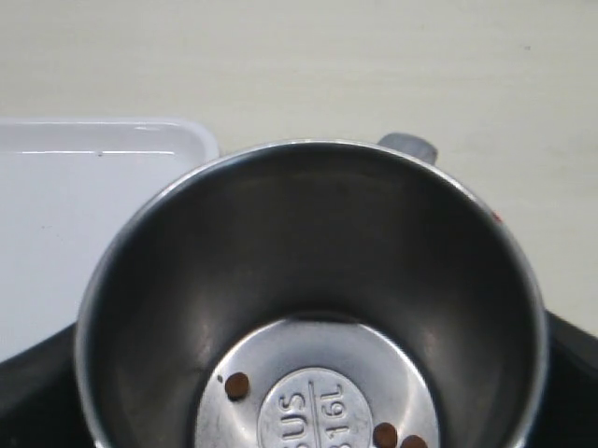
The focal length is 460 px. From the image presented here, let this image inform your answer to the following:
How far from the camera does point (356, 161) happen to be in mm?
95

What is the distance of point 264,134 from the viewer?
0.265 meters

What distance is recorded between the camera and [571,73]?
322 millimetres

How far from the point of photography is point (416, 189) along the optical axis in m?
0.095

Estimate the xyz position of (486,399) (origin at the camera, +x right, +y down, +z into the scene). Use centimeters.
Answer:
(3.5, 3.6, 8.6)

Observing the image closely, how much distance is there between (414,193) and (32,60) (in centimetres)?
32.6

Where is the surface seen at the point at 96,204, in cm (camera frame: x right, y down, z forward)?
(-9.7, 0.0, 22.4)

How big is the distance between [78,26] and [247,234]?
33.8 centimetres

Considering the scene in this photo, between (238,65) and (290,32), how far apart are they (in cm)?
6.5

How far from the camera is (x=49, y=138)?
0.259m

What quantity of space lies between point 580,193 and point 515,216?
0.042 metres

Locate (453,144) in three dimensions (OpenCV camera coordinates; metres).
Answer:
(0.088, -0.035, 0.262)

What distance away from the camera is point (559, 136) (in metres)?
0.269

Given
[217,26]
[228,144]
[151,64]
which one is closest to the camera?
[228,144]

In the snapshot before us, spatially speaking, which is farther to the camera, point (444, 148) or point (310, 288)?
point (444, 148)

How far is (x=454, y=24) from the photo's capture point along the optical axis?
1.237 feet

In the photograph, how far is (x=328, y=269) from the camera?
0.382 ft

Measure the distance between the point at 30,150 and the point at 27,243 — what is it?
71 millimetres

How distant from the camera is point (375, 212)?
0.103 m

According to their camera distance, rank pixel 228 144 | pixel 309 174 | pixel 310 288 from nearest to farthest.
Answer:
pixel 309 174 < pixel 310 288 < pixel 228 144

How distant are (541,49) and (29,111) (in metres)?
0.356

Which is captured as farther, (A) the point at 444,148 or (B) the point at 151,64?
(B) the point at 151,64

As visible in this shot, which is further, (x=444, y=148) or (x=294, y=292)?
(x=444, y=148)
